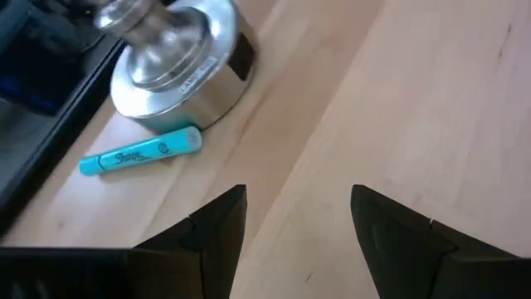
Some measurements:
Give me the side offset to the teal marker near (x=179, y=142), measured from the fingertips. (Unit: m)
Roughly 0.073 m left for the teal marker near (x=179, y=142).
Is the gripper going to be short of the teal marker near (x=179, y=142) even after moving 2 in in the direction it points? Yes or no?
yes
